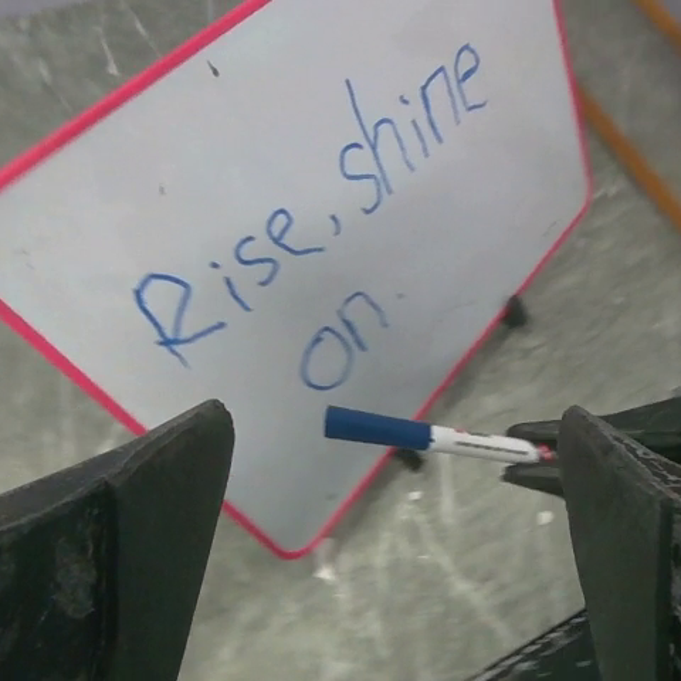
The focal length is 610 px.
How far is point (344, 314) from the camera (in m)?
0.387
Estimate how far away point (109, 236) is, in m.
0.272
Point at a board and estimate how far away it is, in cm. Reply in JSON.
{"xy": [267, 237], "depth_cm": 33.2}
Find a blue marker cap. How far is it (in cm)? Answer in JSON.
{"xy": [359, 426], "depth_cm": 22.7}
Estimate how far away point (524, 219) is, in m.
0.503
